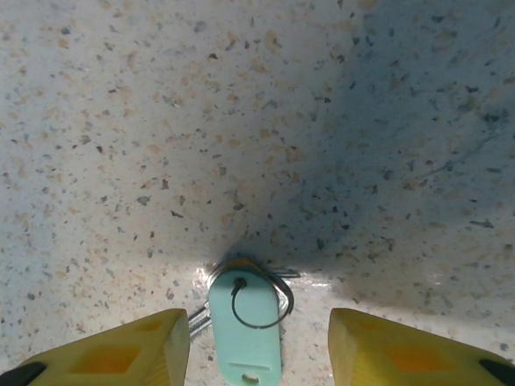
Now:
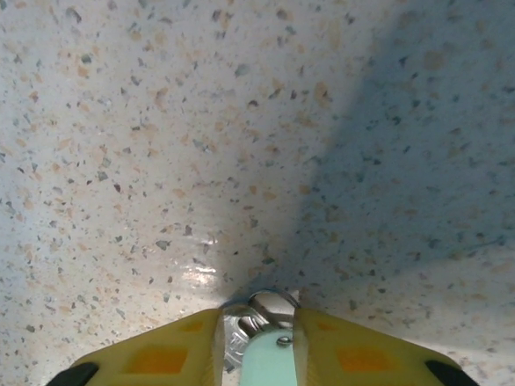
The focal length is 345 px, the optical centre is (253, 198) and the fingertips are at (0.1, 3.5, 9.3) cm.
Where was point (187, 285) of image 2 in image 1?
[168, 238]
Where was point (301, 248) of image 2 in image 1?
[267, 191]
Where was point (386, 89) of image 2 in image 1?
[328, 30]
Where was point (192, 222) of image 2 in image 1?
[167, 175]
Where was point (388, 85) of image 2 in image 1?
[329, 26]
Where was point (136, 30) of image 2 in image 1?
out of view
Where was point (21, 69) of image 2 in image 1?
[10, 46]
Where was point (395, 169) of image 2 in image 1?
[344, 105]
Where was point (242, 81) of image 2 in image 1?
[201, 37]
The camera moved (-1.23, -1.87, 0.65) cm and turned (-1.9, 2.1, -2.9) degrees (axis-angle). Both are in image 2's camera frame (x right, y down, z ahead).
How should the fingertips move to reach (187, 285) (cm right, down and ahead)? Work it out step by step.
In image 1: (168, 238)
Lens distortion: small
Corrected for the turn = (168, 238) rotated by (1.9, -2.1, 2.9) degrees = (153, 222)
Parallax in y = 222 − 285 = -63 px
Pixels from centre = 222 − 198 = 24 px
Depth = (focal length × move down − pixels from centre × move ahead) / parallax = (345 × (-1.87) − 24 × 0.65) / (-63) = (-645.15 − 15.6) / (-63) = -660.75 / (-63) = 10.5 cm
Right of the camera = (x − centre x) × depth / focal length = (187 − 253) × 10.5 / 345 = -2.0 cm
Down from the camera = (y − centre y) × depth / focal length = (285 − 198) × 10.5 / 345 = 2.6 cm
From the fingertips = (right, down, depth) − fingertips = (-2.0, 2.6, 10.5) − (0.1, 3.5, 9.3) = (-2.1, -0.9, 1.2) cm
Between the fingers? maybe
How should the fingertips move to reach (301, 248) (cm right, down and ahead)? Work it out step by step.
In image 1: (267, 191)
Lens distortion: small
Corrected for the turn = (267, 191) rotated by (1.9, -2.1, 2.9) degrees = (255, 180)
Parallax in y = 180 − 248 = -68 px
Pixels from centre = 180 − 198 = -18 px
Depth = (focal length × move down − pixels from centre × move ahead) / parallax = (345 × (-1.87) − (-18) × 0.65) / (-68) = (-645.15 − (-11.7)) / (-68) = -633.45 / (-68) = 9.3 cm
Right of the camera = (x − centre x) × depth / focal length = (301 − 253) × 9.3 / 345 = 1.3 cm
Down from the camera = (y − centre y) × depth / focal length = (248 − 198) × 9.3 / 345 = 1.3 cm
From the fingertips = (right, down, depth) − fingertips = (1.3, 1.3, 9.3) − (0.1, 3.5, 9.3) = (1.2, -2.2, 0.0) cm
Between the fingers? no
